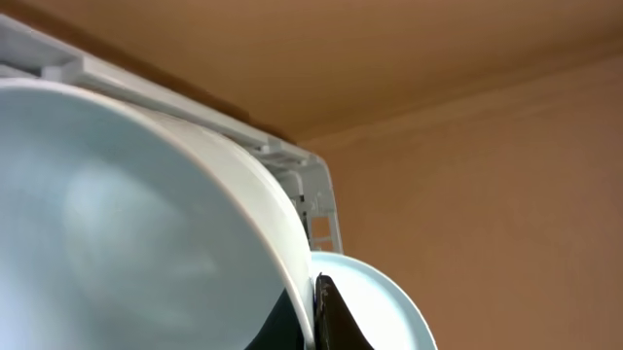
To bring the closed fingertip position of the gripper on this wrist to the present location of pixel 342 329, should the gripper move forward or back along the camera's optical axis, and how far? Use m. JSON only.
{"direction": "back", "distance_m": 0.033}

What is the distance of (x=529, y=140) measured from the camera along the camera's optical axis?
47.5 centimetres

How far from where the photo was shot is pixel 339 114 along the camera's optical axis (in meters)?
0.479

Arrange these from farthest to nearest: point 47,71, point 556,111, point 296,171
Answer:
1. point 556,111
2. point 296,171
3. point 47,71

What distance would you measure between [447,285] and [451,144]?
223 mm

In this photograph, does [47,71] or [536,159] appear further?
[536,159]

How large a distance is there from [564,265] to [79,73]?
0.580 m

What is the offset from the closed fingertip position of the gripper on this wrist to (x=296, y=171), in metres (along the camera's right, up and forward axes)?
(-0.016, 0.038, 0.325)

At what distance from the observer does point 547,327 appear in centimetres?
43.8

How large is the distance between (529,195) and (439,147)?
0.147 metres

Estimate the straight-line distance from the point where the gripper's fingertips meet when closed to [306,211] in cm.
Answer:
33.0

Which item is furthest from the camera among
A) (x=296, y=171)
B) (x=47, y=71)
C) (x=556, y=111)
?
(x=556, y=111)

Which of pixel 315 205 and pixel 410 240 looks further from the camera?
pixel 410 240

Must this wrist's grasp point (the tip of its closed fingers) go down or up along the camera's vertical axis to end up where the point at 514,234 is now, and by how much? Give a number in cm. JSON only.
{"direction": "down", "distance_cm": 5.6}

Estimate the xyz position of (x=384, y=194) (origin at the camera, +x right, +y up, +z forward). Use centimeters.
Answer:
(13.0, -3.5, 53.9)

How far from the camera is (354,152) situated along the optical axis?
56.3 cm

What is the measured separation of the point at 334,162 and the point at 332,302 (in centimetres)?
50.8

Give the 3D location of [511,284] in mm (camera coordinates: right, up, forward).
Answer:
(299, -162, 461)

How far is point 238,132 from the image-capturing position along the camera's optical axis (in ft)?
0.835

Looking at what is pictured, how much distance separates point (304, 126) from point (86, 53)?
0.377 metres

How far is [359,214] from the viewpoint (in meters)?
0.550

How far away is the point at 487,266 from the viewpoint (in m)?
0.475

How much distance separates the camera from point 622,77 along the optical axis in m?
0.430

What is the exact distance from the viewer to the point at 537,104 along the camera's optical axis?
18.58 inches

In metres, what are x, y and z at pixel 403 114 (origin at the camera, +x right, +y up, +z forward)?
(0.158, 0.100, 0.523)

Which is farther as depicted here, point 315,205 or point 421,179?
point 421,179

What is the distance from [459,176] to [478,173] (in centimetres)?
2.7
